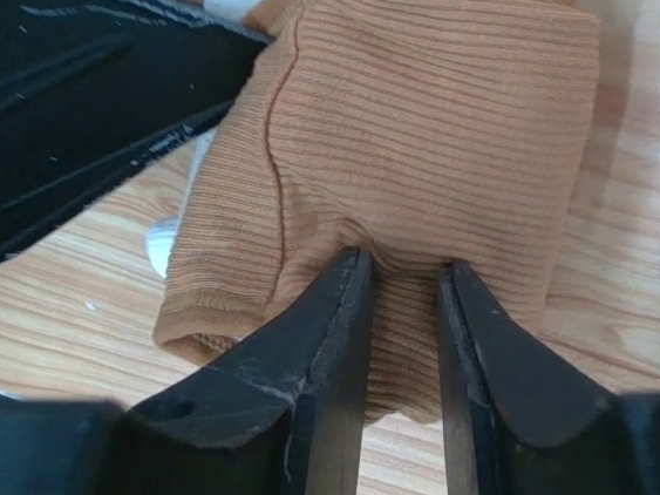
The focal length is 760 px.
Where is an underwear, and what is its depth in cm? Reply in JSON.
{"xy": [420, 127], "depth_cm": 14.0}
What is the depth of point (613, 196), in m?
0.167
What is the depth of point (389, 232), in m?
0.142
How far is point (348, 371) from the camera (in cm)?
11.6
